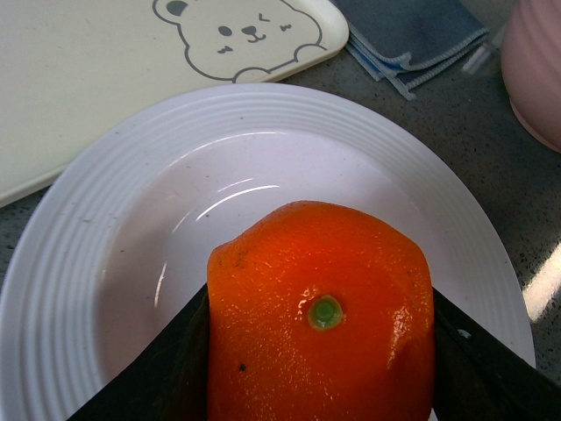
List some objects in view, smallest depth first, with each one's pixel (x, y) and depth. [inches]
1. white plate: [125, 236], 5.6 in
2. cream bear tray: [70, 72], 8.0 in
3. pink vase: [531, 45], 8.8 in
4. blue cloth: [405, 43], 10.8 in

